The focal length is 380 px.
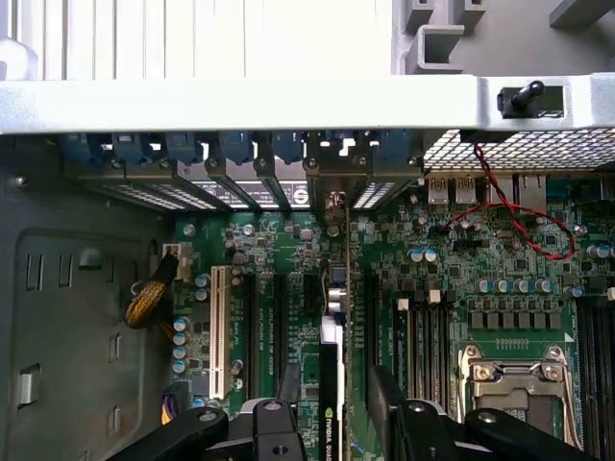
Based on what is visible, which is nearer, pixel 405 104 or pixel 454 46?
pixel 405 104

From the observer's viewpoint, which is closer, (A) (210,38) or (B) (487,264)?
(B) (487,264)

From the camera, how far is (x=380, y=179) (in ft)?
0.52

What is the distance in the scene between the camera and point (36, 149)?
14.3 cm

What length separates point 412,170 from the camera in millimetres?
154

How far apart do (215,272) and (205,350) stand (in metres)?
0.06

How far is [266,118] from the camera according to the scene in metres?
0.12

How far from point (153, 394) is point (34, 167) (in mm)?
162

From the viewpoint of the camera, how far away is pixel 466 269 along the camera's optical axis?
0.849 feet

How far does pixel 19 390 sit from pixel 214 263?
5.45 inches

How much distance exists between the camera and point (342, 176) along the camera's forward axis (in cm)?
15.7

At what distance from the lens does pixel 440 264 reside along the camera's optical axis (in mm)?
260

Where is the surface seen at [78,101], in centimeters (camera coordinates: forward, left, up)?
(11.5, 7.0, 4.1)

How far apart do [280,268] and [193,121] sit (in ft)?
0.52

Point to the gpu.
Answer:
[330, 408]

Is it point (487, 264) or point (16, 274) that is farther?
point (487, 264)

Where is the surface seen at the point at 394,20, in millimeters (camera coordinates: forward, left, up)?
(291, -68, 166)

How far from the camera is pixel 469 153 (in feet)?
0.64
